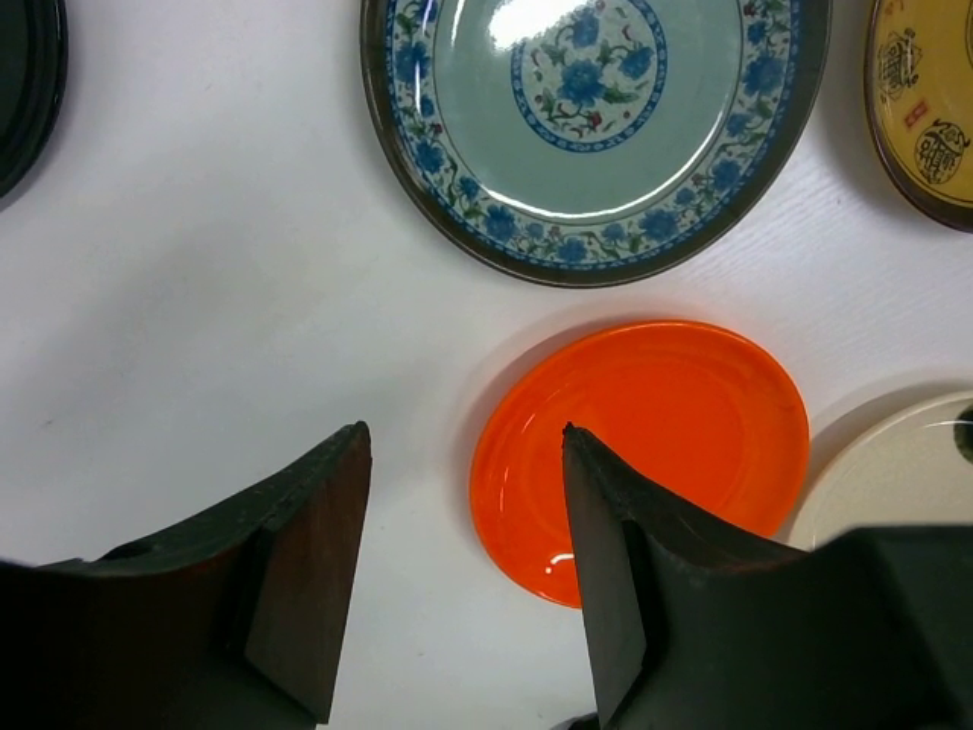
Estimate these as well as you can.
How big is the gap between the gripper tips and the blue-grey patterned plate at (593, 123) in m? ~0.126 m
How big is the sideways gap from the hand to the orange-red plate at (654, 441), and which way in m? 0.080 m right
Tool tip moves 0.09 m along its heading. Still short of the orange-red plate at (654, 441) afterwards? Answer yes or no. no
